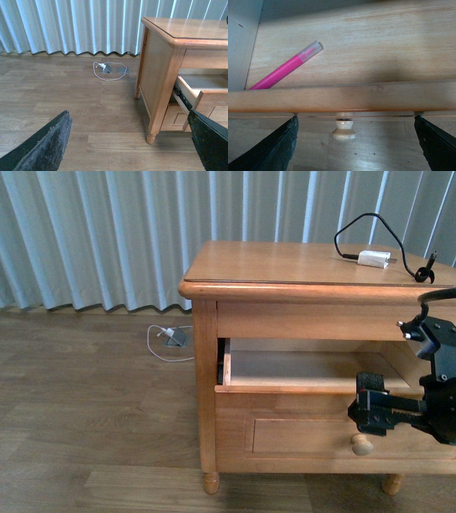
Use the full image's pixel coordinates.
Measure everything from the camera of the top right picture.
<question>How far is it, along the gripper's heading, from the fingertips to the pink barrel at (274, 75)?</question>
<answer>Still 0.111 metres.</answer>
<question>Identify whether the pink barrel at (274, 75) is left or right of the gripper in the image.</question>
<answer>Left, no doubt.</answer>
